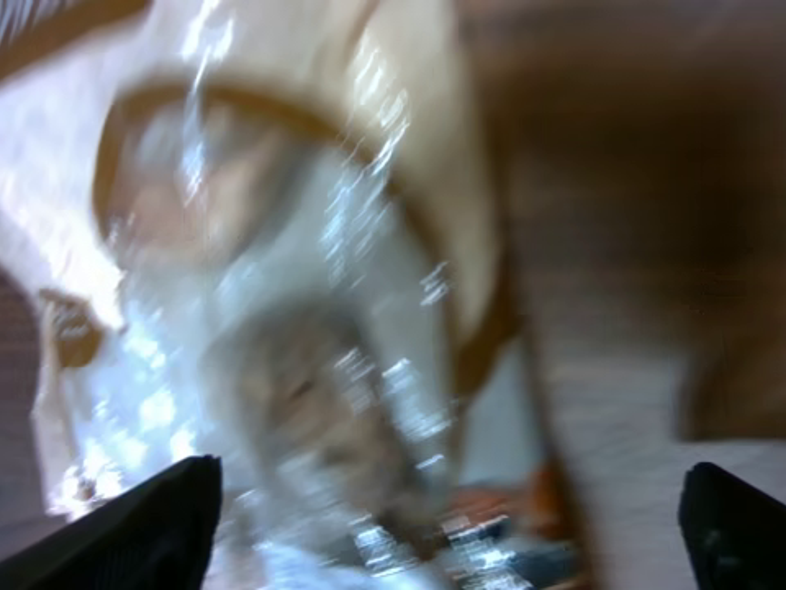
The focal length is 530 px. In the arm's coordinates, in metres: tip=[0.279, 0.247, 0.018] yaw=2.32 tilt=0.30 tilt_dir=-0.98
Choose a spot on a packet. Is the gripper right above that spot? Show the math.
Packet: at (216, 187)
Spot straight below the gripper: (489, 406)
Offset right in the picture ≈ -0.065 m
Offset up in the picture ≈ 0.044 m
Picture right, in the arm's axes = (cos(yaw), sin(yaw)) = (cos(2.32), sin(2.32)) = (-0.681, 0.732)
Picture up, in the arm's axes = (-sin(yaw), cos(yaw)) = (-0.732, -0.681)
Move = offset right × picture right + offset up × picture up = -0.065 × (-0.681, 0.732) + 0.044 × (-0.732, -0.681) = (0.012, -0.078) m
Target = tip + move = (0.279, 0.247) + (0.012, -0.078) = (0.291, 0.169) m
Length of the move = √(0.012² + (-0.078)²) = 0.079 m
Lined up (within 0.02 m)? 0.079 ≥ 0.02, so no
